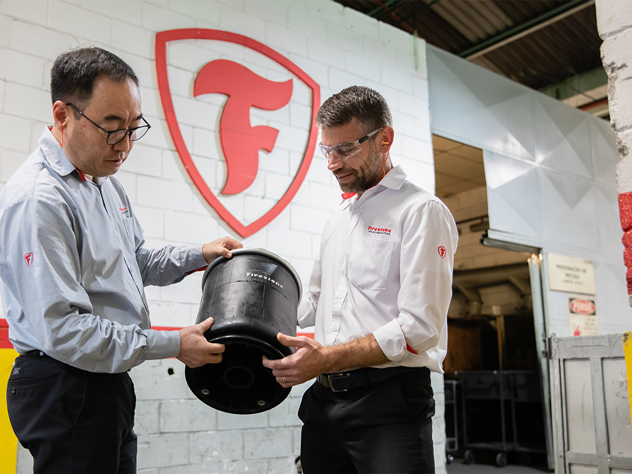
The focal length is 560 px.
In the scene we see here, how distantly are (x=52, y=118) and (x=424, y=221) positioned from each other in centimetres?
226

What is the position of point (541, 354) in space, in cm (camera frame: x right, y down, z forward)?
(219, 114, 550)

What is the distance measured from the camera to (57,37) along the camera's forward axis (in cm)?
307

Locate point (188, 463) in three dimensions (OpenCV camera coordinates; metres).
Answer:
(-0.73, 1.29, 3.17)

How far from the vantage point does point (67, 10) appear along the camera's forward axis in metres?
3.12

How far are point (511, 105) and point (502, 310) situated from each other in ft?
12.3

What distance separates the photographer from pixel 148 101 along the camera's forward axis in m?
3.34

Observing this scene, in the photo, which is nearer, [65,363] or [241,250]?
[65,363]

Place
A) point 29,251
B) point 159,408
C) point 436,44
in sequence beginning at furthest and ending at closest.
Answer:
point 436,44 → point 159,408 → point 29,251

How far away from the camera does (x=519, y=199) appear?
5603 millimetres

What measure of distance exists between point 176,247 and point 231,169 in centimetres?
162

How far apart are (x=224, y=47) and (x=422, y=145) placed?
1.83m

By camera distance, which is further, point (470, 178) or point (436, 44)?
point (470, 178)

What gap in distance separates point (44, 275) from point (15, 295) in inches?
7.0

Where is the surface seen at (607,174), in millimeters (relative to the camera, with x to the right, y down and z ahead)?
(3519, -755, 6852)

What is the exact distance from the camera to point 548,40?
22.3ft

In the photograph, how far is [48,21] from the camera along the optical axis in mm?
3054

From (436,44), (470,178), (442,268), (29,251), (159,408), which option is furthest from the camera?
(470,178)

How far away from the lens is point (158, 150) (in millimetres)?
3333

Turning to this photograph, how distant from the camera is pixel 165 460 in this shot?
3.10 meters

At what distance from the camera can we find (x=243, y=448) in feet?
11.1

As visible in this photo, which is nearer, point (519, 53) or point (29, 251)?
point (29, 251)

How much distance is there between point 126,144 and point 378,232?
32.4 inches
